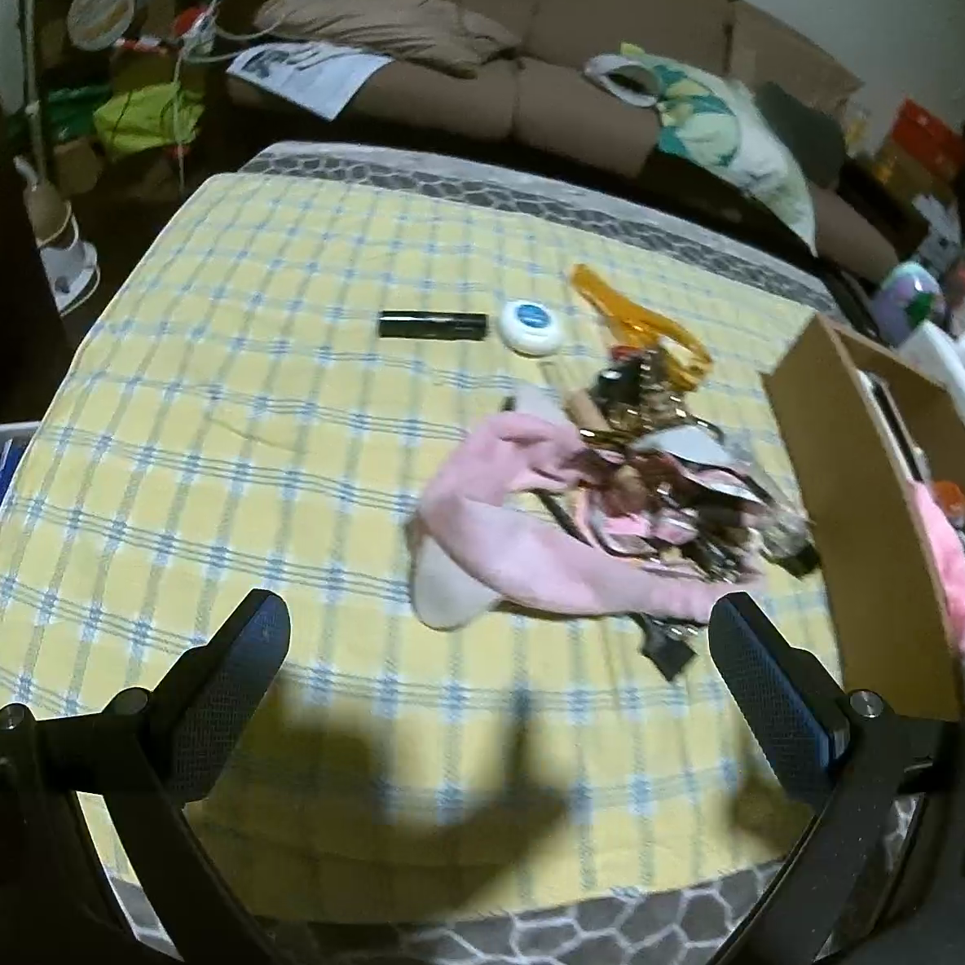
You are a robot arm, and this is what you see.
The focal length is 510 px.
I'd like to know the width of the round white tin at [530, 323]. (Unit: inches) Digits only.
1.8
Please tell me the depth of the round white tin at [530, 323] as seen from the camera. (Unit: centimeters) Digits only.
33.8
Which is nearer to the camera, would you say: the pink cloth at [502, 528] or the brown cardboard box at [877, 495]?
pink cloth
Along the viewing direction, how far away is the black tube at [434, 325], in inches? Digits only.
12.4
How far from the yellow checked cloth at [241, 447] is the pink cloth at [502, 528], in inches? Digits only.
5.7
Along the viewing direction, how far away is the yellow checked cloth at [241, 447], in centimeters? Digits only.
24.1
